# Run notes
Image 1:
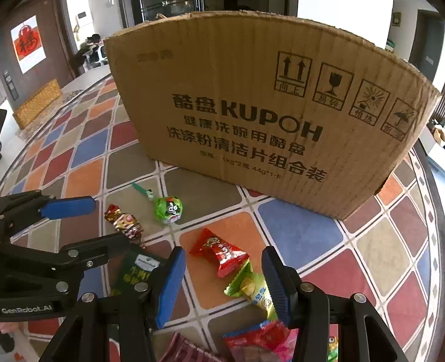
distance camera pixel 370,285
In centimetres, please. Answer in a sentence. I'd say 11.2cm.
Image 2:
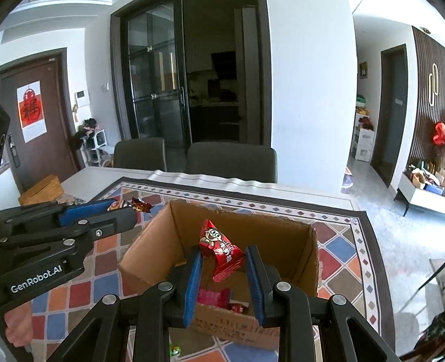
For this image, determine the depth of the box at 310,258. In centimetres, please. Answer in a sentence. It's about 21.0cm away.
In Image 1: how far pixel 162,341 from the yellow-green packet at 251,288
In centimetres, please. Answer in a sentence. It comes to 8.2cm.
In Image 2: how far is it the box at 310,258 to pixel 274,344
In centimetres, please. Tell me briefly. Roughly 12.3cm in a straight line.
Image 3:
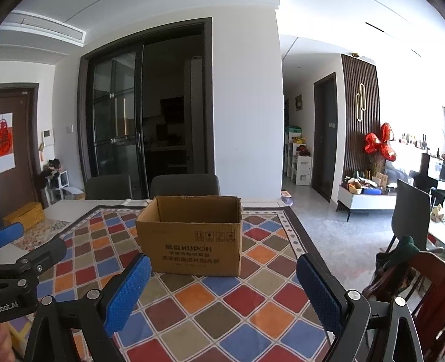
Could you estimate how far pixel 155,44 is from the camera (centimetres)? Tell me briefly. 150.7cm.
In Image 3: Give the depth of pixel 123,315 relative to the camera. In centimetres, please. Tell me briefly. Roughly 6.4cm from the viewpoint.
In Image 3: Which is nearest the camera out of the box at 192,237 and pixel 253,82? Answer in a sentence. The box at 192,237 is closer.
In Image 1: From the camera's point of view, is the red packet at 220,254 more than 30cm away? No.
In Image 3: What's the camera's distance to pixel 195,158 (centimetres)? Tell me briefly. Estimated at 182.8cm.
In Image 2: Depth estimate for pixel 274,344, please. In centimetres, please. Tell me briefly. About 16.5cm from the camera.
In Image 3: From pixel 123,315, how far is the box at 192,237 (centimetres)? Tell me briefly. 30.5cm
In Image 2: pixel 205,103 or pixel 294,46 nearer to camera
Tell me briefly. Closer: pixel 294,46
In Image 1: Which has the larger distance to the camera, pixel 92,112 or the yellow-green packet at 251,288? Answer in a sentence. Pixel 92,112 lies farther out.
